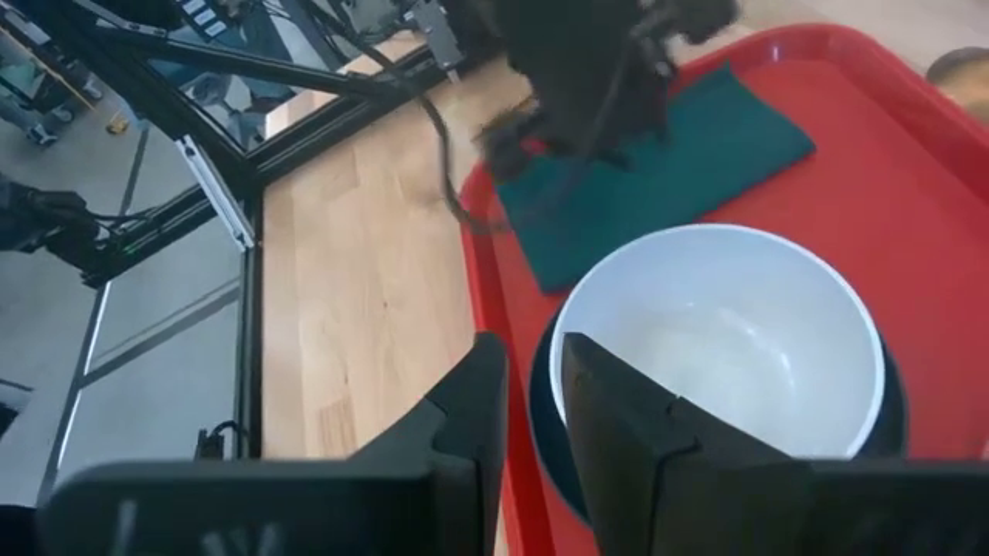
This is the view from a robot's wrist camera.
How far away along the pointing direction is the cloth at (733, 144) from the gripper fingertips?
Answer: 31 cm along the approach axis.
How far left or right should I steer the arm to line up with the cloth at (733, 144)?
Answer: About 18 cm to the right.
